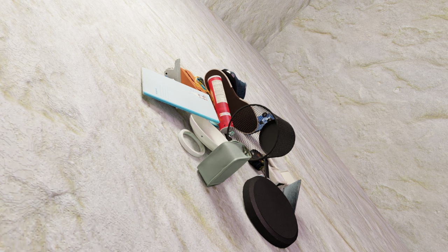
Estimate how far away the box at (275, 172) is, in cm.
126.7
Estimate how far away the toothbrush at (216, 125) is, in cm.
117.1
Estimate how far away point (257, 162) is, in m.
1.158
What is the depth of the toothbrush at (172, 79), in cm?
105.3
